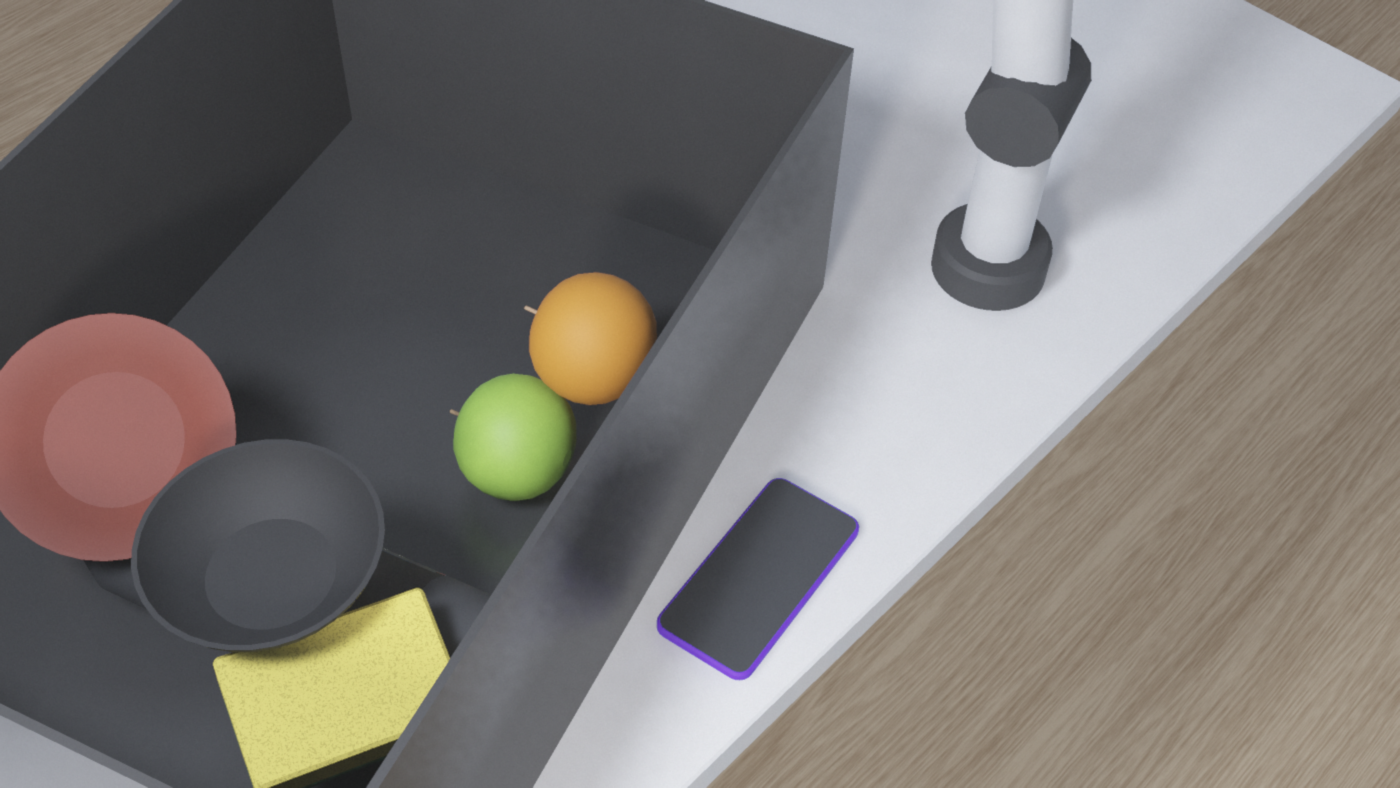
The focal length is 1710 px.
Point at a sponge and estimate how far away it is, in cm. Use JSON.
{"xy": [333, 693], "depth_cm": 88.7}
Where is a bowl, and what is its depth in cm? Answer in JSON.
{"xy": [258, 545], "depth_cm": 93.8}
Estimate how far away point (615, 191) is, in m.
1.255
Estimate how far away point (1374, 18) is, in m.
2.893
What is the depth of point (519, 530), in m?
1.093
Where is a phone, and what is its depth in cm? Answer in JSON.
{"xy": [757, 578], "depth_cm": 106.9}
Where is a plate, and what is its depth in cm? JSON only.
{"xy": [103, 429], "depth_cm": 99.0}
